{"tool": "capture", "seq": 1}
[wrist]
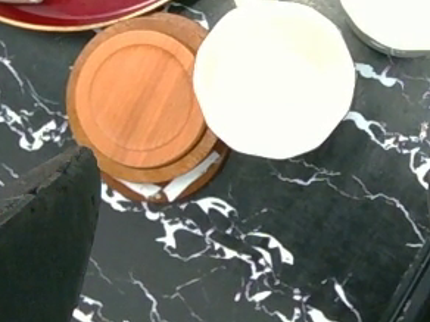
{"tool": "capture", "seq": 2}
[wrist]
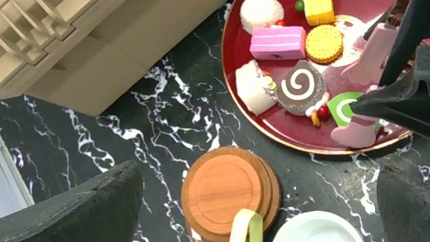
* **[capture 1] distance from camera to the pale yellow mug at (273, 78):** 33.0 cm.
